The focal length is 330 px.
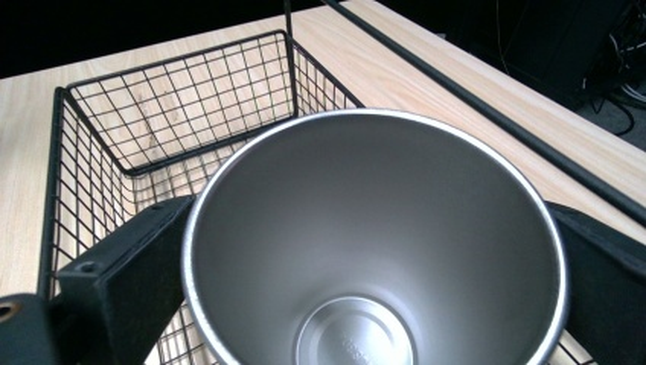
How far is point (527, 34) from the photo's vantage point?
127.4 centimetres

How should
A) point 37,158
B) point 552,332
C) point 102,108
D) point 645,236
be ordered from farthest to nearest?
point 102,108, point 37,158, point 645,236, point 552,332

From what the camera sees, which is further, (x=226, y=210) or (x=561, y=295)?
(x=226, y=210)

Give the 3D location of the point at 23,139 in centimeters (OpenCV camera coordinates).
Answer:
(-26.2, -3.8, 28.9)

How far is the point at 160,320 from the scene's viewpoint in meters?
0.069

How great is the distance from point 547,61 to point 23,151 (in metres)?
1.559

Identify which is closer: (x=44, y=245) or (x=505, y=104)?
(x=44, y=245)

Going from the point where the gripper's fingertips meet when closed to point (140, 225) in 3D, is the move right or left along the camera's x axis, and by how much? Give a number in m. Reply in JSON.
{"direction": "left", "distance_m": 0.047}

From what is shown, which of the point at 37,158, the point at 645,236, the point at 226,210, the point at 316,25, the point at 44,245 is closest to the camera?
the point at 226,210

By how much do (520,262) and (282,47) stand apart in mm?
367

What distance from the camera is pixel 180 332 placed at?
0.570 ft

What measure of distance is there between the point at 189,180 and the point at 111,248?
0.197 m

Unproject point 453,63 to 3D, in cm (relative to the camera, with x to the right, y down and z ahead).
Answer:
(13.9, -12.7, 35.2)

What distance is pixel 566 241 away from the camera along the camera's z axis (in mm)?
68

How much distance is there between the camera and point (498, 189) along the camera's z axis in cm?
8.0

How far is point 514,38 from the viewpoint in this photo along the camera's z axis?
1317mm

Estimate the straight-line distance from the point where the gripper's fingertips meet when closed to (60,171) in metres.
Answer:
0.132

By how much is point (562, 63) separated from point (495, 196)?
1.507 metres

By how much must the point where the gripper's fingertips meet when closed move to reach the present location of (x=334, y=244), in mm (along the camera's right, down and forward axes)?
(-5, 15, 3)

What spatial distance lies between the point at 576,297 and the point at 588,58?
1501mm

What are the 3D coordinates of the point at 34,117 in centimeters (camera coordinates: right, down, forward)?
(-27.2, -6.1, 31.0)

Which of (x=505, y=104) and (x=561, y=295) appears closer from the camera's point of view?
(x=561, y=295)

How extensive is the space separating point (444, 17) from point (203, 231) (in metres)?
1.497

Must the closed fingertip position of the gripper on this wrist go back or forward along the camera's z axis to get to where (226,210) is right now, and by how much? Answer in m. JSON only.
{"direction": "back", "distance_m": 0.035}

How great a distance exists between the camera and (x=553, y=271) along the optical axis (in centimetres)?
6.3

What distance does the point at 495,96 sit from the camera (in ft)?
1.009

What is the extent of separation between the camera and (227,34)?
1.374 ft
